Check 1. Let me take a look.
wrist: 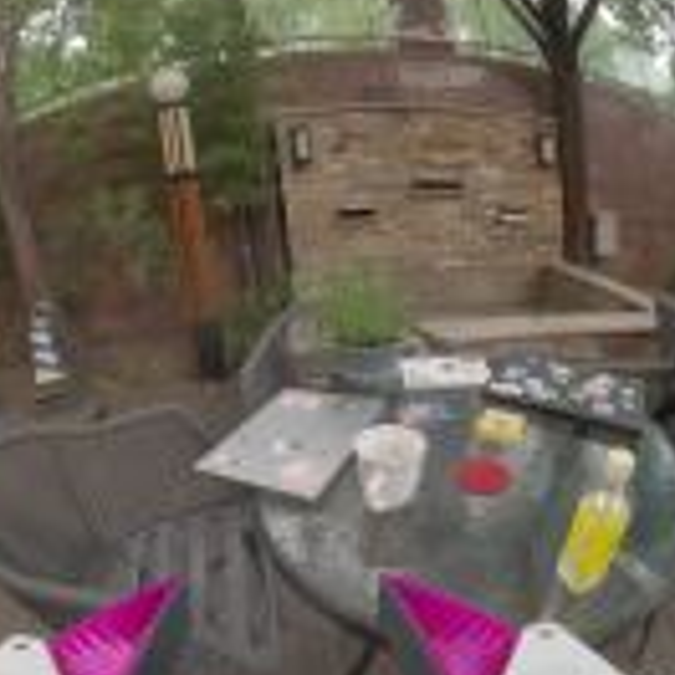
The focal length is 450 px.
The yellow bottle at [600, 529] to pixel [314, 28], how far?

approx. 3.97 metres

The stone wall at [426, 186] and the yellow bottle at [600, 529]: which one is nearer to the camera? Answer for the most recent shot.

the yellow bottle

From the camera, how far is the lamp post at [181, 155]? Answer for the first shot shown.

approx. 2.48 metres

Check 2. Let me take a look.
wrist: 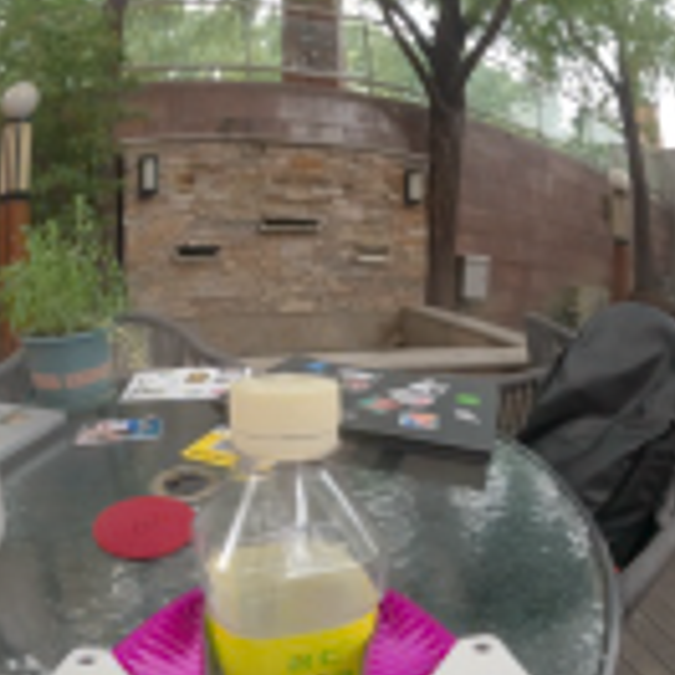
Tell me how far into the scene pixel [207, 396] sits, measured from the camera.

approx. 0.64 metres

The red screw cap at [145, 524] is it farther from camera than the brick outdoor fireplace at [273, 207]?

nope

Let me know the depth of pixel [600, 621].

approx. 0.22 metres

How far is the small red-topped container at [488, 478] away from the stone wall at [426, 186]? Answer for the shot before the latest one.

approx. 3.32 metres

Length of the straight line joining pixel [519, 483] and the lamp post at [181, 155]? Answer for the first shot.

approx. 2.60 metres

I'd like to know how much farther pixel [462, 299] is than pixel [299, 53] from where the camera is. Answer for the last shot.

approx. 0.80 metres

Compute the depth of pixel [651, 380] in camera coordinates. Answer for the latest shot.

approx. 0.53 metres

